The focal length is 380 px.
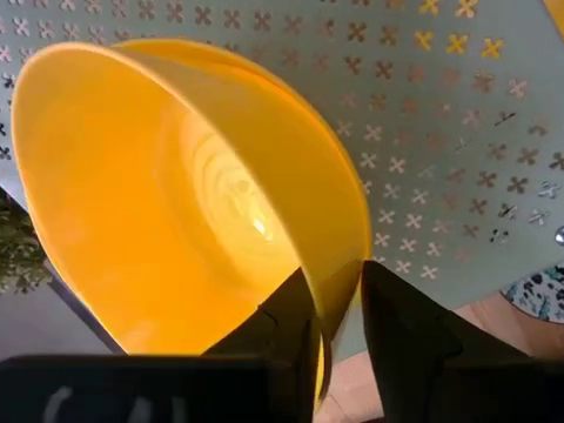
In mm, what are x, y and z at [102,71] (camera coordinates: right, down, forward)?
(-52, -41, 114)

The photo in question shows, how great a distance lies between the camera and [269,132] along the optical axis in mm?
89

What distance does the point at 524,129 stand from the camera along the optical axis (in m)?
0.127

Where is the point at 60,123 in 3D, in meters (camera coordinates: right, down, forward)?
(-0.071, -0.028, 0.128)

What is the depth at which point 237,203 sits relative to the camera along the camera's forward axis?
0.154 m

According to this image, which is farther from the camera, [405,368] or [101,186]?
[101,186]

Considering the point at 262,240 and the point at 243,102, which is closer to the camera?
the point at 243,102

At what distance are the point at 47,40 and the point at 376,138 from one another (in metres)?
0.142

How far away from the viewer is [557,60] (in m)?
0.116

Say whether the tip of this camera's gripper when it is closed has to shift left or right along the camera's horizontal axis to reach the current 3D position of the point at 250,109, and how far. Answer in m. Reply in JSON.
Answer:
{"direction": "left", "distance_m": 0.026}

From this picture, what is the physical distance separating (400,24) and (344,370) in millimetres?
370

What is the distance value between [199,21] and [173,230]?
0.084 meters

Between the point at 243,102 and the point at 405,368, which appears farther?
the point at 243,102

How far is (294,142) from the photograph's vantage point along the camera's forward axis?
0.311 feet

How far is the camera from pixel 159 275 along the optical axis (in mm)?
162

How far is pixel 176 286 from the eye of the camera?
0.163m

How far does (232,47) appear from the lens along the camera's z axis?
14.7cm

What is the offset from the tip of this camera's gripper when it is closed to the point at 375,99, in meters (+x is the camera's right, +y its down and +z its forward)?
(0.015, -0.062, 0.030)

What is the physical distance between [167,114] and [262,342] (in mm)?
106

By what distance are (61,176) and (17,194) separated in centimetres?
8.6

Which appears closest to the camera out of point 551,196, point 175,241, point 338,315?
point 338,315

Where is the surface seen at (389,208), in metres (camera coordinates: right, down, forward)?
(0.045, -0.001, 0.155)

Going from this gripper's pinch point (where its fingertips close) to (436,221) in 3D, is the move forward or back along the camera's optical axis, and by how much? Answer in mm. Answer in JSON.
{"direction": "forward", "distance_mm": 43}

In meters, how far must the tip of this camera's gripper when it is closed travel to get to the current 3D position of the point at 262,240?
0.054

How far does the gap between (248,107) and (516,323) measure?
13.49 inches

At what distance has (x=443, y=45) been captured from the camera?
124 millimetres

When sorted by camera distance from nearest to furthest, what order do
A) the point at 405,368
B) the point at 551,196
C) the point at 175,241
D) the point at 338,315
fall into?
1. the point at 405,368
2. the point at 338,315
3. the point at 551,196
4. the point at 175,241
